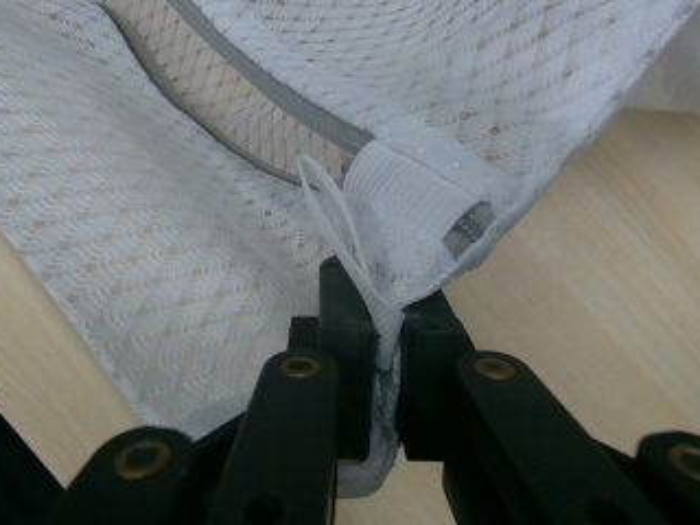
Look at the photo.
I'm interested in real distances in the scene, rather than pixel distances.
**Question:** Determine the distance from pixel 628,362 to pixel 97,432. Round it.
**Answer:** roughly 20 cm

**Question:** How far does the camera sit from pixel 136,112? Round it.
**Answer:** roughly 18 cm

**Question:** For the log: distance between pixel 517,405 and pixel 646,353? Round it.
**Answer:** roughly 15 cm

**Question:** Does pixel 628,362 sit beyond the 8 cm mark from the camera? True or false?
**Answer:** true

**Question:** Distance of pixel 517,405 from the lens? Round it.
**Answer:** roughly 6 cm

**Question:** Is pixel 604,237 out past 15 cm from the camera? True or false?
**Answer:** true

